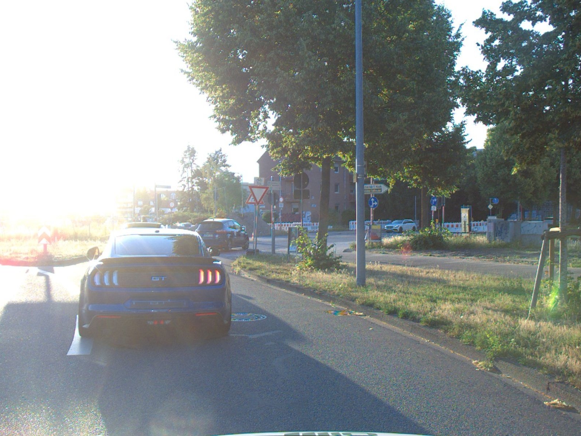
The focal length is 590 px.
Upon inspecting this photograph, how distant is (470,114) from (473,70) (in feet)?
4.50

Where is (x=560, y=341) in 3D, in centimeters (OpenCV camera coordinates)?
(315, 137, 681)

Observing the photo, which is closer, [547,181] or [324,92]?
[324,92]

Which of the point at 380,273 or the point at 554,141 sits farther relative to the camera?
the point at 380,273

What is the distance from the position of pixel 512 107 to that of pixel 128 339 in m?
6.12

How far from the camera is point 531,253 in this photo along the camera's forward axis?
22088 millimetres

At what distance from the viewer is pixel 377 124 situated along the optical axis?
1561 cm

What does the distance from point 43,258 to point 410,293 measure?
1548 centimetres

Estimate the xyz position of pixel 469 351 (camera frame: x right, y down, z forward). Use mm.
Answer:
(2079, 1474, 6770)

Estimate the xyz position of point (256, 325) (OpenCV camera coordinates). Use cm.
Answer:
(-50, 150, 861)

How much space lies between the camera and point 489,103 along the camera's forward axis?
8.98 m

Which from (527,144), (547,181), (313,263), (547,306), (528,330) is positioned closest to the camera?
(528,330)

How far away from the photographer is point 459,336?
724cm

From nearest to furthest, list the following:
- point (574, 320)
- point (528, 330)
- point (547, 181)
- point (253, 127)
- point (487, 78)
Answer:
point (528, 330) < point (574, 320) < point (487, 78) < point (253, 127) < point (547, 181)

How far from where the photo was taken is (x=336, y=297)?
36.4 ft

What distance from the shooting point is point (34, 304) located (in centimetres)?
1084

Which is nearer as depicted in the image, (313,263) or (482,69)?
(482,69)

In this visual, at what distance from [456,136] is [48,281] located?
1834 cm

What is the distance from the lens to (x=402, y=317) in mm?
8713

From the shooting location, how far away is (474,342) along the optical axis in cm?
686

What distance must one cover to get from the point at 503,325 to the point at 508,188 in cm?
5775

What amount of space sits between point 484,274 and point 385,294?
180 inches

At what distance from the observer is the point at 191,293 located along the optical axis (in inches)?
269
